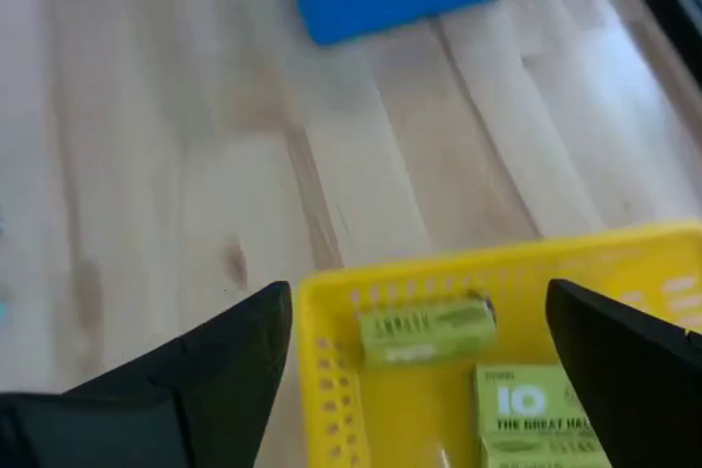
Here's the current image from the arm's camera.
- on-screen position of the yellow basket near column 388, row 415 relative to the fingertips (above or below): below
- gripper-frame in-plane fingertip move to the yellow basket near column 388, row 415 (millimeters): left by 11, down by 78
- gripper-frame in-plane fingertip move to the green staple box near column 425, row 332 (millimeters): right by 3, down by 37
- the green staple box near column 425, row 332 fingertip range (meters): 0.06
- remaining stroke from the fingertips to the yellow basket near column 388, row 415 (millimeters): 43
